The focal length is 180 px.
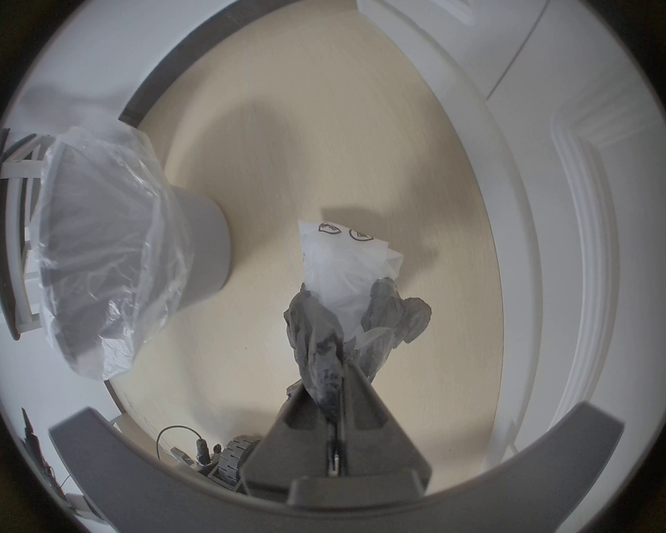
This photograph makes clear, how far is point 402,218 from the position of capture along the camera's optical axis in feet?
0.66

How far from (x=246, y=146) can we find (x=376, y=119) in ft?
0.65

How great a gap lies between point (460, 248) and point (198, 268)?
1.049ft

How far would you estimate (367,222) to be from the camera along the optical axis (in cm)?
21.1

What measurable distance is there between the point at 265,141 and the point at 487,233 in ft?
1.09

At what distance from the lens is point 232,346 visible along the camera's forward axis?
0.28m

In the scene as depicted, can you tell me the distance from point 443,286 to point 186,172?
0.48 m

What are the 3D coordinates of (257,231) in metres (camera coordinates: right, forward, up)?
(-0.108, 0.244, 0.051)

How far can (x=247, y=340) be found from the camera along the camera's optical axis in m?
0.27

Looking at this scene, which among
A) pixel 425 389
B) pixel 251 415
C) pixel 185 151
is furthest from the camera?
pixel 251 415

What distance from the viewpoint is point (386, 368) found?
0.749ft

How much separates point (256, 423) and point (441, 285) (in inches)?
17.94

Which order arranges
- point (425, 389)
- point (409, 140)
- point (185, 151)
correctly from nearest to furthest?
point (409, 140) → point (425, 389) → point (185, 151)

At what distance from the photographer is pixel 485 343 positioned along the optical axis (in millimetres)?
193

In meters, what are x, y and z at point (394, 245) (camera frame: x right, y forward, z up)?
(0.075, 0.208, 0.026)

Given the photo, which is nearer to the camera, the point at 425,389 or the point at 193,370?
the point at 425,389

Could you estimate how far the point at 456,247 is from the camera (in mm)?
191

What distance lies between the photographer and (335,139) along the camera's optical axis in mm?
205

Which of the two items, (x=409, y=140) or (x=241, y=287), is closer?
(x=409, y=140)

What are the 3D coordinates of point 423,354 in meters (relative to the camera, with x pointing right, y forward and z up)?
(0.124, 0.214, -0.118)

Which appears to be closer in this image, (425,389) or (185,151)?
(425,389)

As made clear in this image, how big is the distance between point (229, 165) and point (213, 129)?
104mm

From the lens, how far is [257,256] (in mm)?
249
